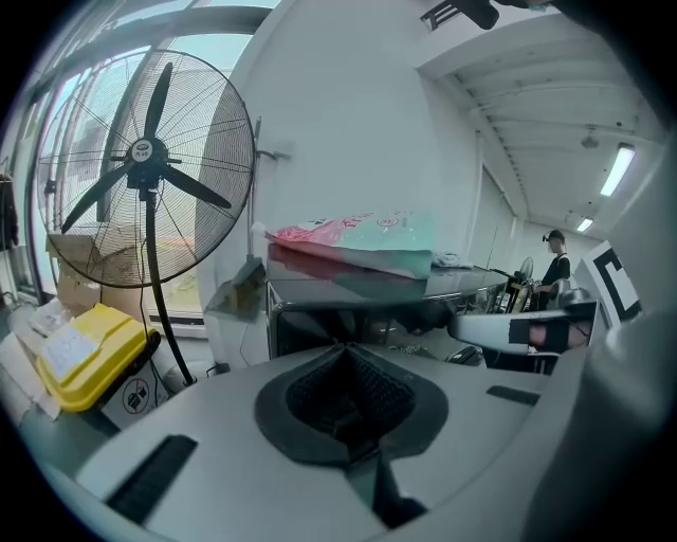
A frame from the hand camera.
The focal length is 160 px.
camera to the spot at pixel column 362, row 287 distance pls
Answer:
The camera is 0.131m from the spot at pixel column 362, row 287.
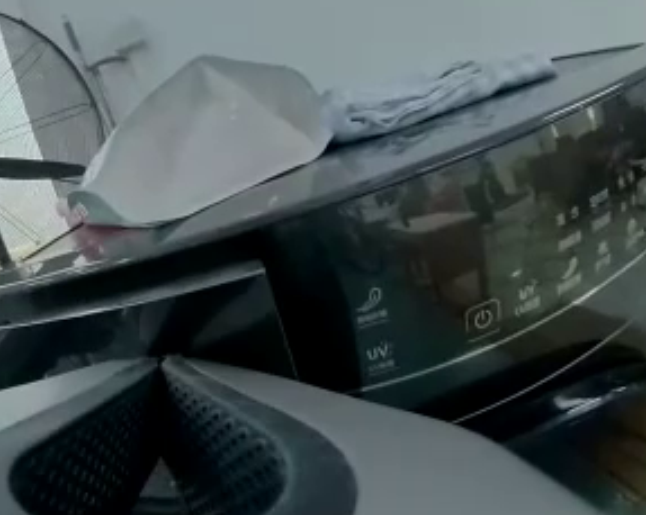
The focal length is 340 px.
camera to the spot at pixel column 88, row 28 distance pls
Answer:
The camera is 0.590m from the spot at pixel column 88, row 28.
